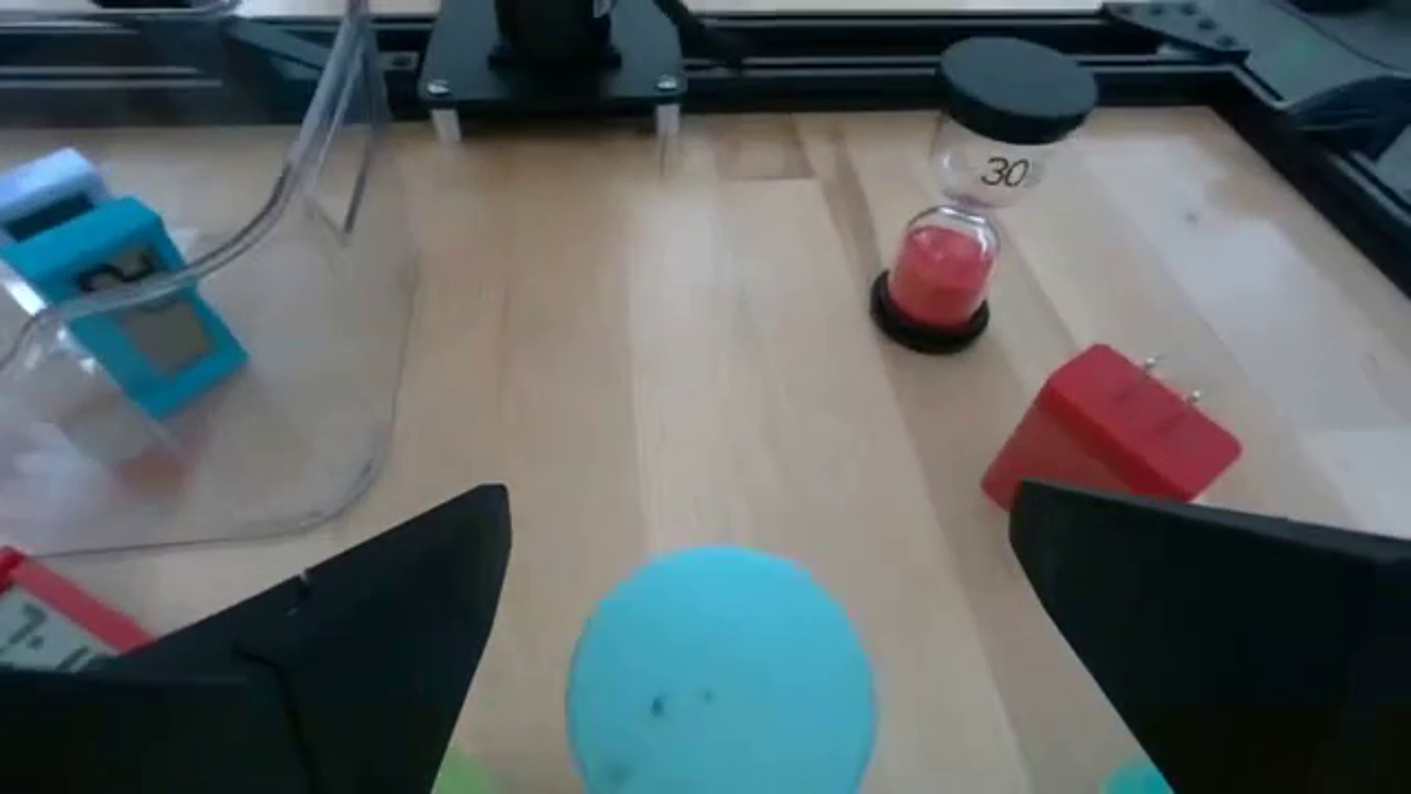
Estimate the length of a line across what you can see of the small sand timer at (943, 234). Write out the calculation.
True size ≈ 10.7 cm
Endpoints: (893, 337), (1036, 44)
Size in the image = sqrt((1036 - 893)^2 + (337 - 44)^2) = 326 px
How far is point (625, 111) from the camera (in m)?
0.351
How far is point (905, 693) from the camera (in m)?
0.197
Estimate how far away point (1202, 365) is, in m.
0.279
